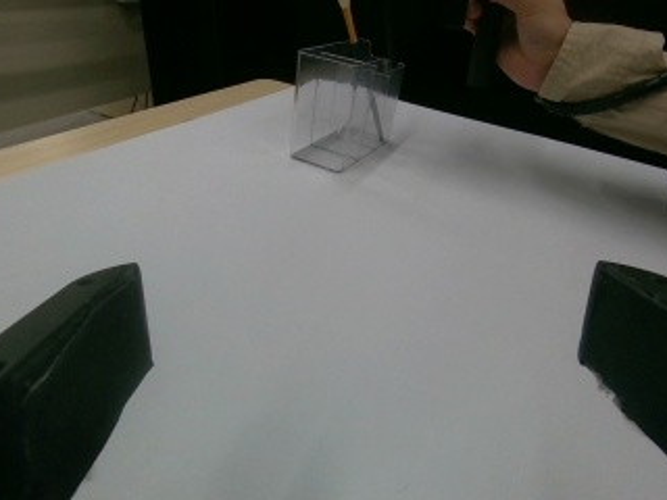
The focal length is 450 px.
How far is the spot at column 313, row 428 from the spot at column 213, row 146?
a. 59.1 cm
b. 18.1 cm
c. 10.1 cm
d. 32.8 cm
d.
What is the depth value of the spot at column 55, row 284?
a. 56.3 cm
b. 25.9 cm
b.
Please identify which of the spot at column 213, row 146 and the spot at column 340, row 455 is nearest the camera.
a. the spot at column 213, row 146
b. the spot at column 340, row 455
b.
